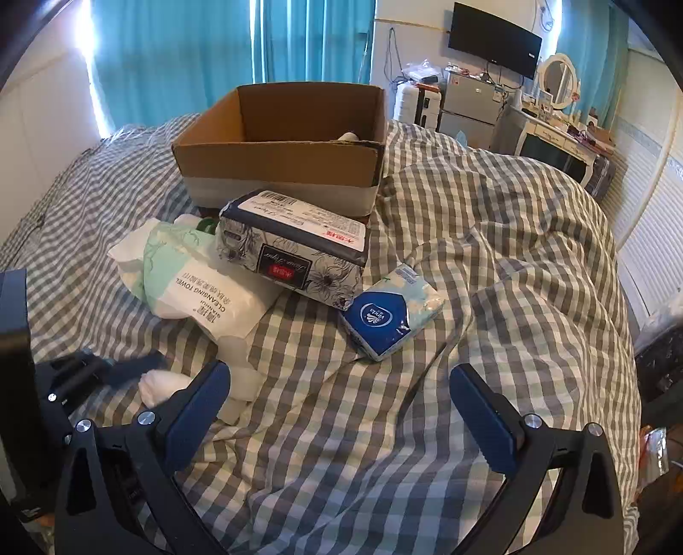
<question>Give me the depth of point (x=293, y=329).
a: 0.11 m
b: 0.37 m
c: 0.20 m</question>
<answer>c</answer>
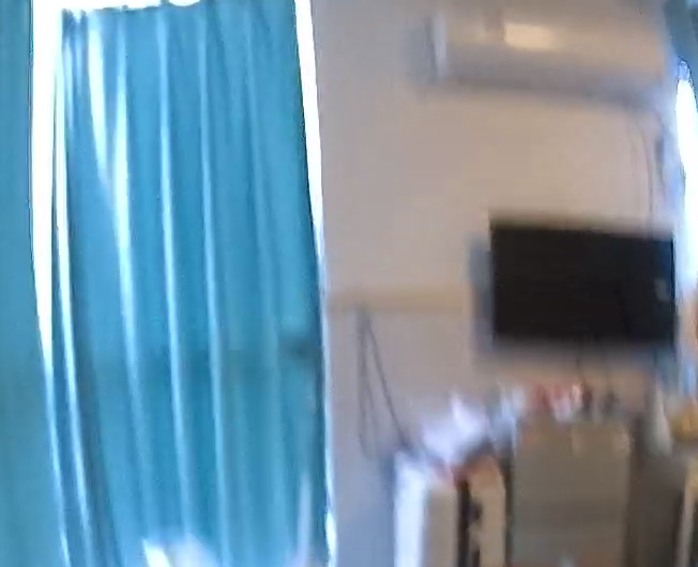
<question>Give me the depth of point (x=99, y=322).
a: 0.99 m
b: 2.14 m
c: 0.46 m</question>
<answer>b</answer>
